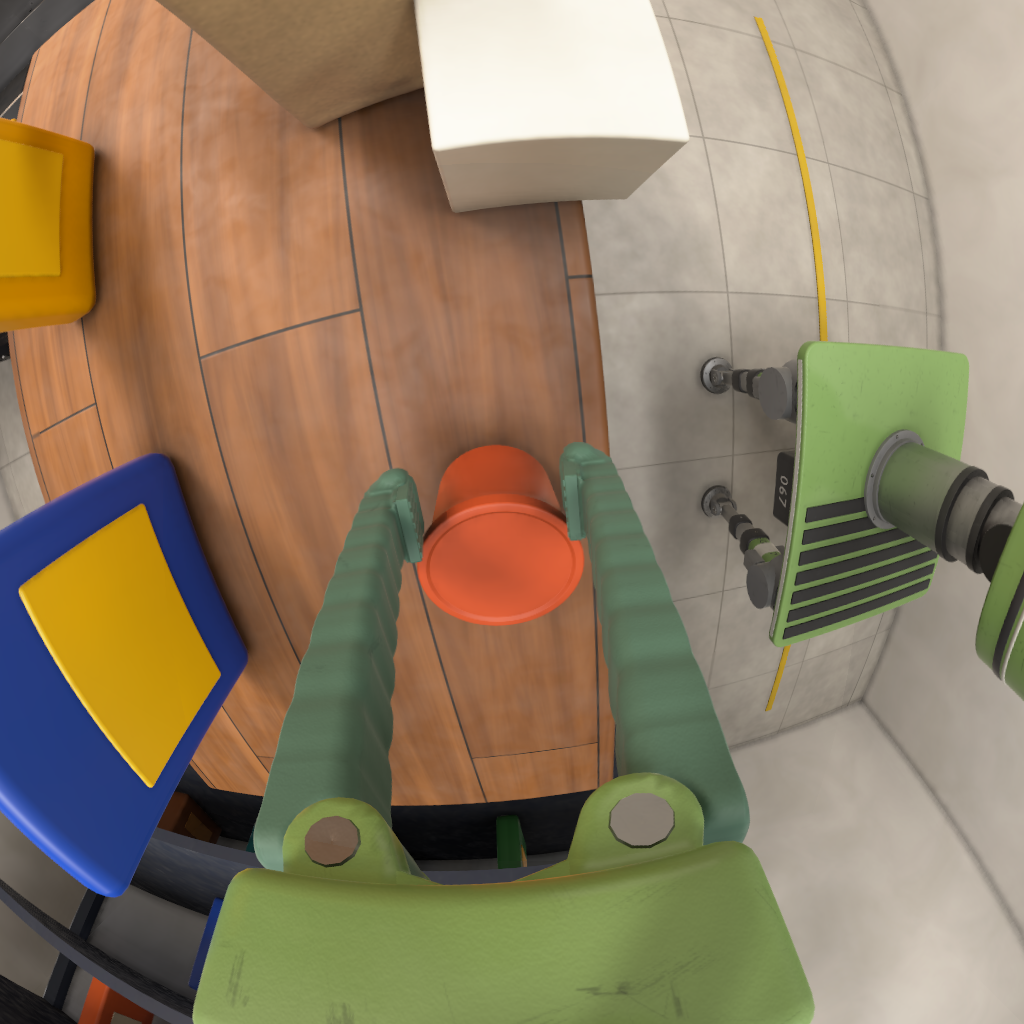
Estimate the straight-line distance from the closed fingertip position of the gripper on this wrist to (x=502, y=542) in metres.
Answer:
0.03

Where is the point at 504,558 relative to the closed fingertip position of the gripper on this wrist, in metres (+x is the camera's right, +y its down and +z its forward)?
(0.007, 0.035, 0.010)

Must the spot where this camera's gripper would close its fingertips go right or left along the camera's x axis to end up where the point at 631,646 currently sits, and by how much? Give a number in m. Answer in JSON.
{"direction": "right", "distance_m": 0.037}

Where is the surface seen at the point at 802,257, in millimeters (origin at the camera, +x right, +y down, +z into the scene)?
(818, -716, 920)

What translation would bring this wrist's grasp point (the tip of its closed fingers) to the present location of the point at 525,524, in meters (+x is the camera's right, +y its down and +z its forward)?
(0.019, 0.016, -0.003)

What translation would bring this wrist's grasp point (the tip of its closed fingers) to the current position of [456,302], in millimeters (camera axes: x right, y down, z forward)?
(-25, -130, 38)

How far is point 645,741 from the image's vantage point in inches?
2.63

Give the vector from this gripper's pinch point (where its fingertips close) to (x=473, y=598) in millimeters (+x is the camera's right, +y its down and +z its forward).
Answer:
(-11, 61, 27)

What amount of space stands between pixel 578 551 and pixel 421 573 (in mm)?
88

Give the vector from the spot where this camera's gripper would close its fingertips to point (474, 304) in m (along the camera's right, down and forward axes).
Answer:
(-0.013, -0.128, 0.039)

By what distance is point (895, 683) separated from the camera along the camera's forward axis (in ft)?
4.58

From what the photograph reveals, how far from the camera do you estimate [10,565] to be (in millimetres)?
126

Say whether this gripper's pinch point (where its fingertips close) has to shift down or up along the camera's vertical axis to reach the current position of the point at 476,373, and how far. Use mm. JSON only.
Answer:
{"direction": "up", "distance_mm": 84}

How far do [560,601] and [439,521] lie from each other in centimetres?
9.1

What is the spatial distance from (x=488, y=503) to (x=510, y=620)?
89 mm

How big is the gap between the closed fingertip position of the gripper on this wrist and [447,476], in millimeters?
59

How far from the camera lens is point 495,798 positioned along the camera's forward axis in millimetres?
470

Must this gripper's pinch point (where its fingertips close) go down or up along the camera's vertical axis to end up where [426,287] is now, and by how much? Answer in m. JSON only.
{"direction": "up", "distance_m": 0.140}

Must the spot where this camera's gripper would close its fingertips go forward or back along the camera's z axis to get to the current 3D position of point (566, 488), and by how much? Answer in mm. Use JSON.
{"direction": "back", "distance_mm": 37}

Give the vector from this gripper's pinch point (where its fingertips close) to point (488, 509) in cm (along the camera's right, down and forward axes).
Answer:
(0.0, 0.8, -1.2)
